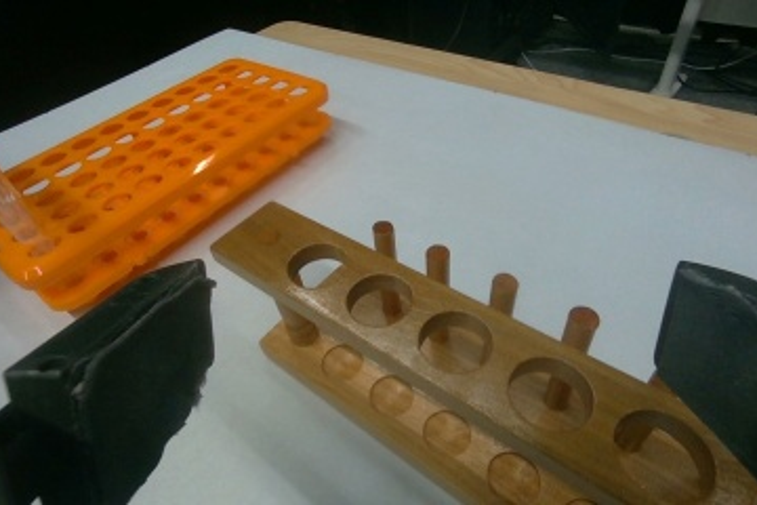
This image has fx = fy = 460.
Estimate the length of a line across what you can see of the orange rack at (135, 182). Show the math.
True span ~ 24.0 cm
Edge pixels: (5, 270), (282, 71)
Span in the image = sqrt((282 - 5)**2 + (270 - 71)**2) = 341 px
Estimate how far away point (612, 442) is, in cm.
11.6
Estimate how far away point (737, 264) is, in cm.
25.7
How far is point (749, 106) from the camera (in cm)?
145.8
